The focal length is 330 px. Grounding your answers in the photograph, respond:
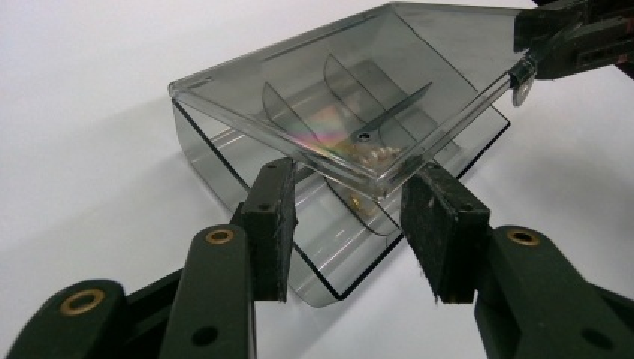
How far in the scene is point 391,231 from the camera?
8.00 inches

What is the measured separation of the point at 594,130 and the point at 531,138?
9.7cm

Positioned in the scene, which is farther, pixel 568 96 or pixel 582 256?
pixel 568 96

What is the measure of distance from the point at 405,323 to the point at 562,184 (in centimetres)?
20.7

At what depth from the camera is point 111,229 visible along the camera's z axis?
0.161m

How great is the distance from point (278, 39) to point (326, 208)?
0.151 metres

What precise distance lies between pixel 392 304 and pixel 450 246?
5.00 inches

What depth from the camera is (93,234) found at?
0.158 m

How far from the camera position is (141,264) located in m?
0.158

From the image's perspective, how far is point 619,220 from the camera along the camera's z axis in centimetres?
28.0

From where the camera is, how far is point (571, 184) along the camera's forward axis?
11.20 inches

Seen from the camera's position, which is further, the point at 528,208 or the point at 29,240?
the point at 528,208

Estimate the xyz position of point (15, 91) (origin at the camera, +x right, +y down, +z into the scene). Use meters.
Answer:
(-0.169, -0.049, 0.180)

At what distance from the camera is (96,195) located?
16.7cm

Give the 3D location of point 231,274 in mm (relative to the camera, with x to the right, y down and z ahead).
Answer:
(-16, 18, 61)

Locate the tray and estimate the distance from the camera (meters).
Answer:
(225, 160), 0.146 meters

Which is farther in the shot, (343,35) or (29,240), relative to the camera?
(343,35)

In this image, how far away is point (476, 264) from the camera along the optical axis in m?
0.075
